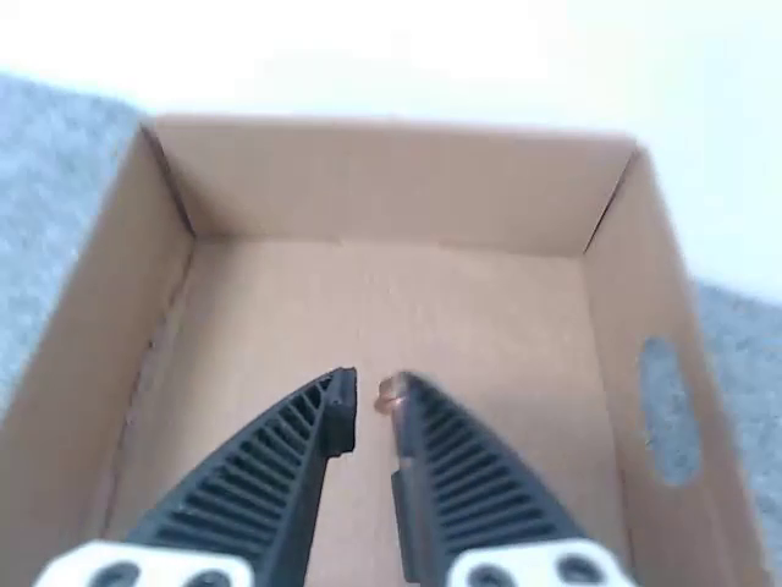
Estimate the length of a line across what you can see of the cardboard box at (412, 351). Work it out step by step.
Actual size ~ 19.5 cm
Endpoints: (38, 351), (702, 352)
Size in the image = sqrt((702 - 38)**2 + (352 - 351)**2) = 664 px
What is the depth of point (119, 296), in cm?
19.4
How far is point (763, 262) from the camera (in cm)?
24.9
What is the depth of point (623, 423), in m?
0.209
